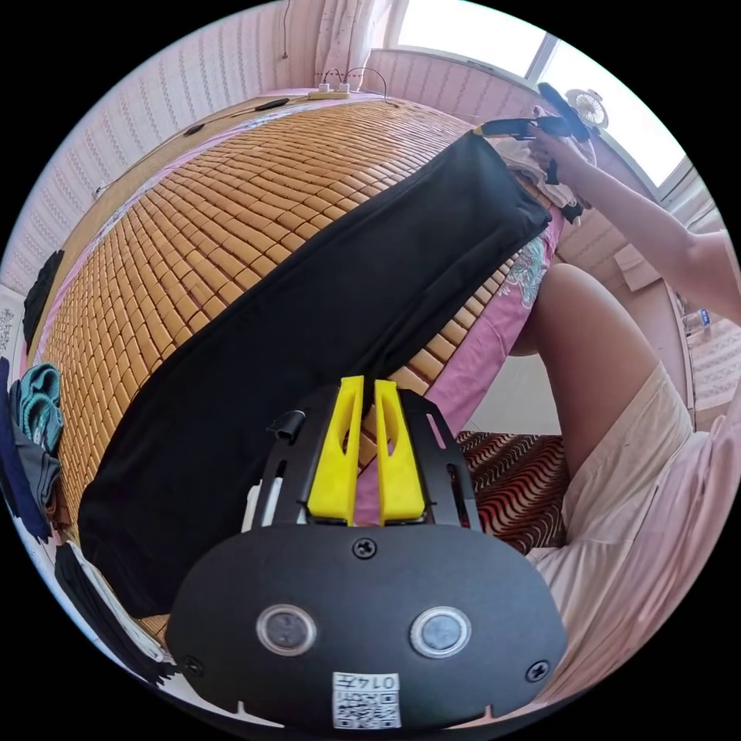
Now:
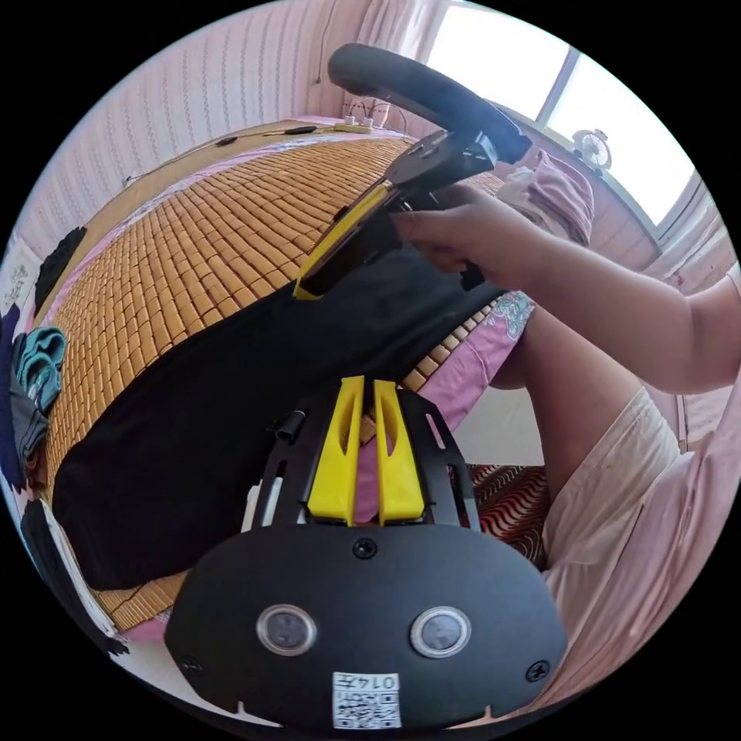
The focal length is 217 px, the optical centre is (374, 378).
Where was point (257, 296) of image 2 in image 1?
[243, 289]
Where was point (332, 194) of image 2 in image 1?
[314, 163]
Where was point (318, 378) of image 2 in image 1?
[324, 376]
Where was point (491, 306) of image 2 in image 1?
[503, 273]
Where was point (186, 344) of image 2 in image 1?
[175, 357]
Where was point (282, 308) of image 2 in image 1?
[271, 297]
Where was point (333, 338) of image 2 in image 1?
[334, 328]
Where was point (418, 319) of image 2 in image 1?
[428, 296]
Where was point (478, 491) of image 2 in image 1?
[494, 464]
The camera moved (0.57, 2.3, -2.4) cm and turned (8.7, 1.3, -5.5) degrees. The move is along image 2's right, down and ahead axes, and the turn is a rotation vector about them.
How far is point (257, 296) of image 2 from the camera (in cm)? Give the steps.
Match in image 1: (243, 289)
Lens distortion: too large to triangulate
Depth by eye ≈ 25.0 cm
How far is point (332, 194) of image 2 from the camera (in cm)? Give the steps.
Match in image 1: (314, 163)
Lens distortion: too large to triangulate
Depth by eye ≈ 36.2 cm
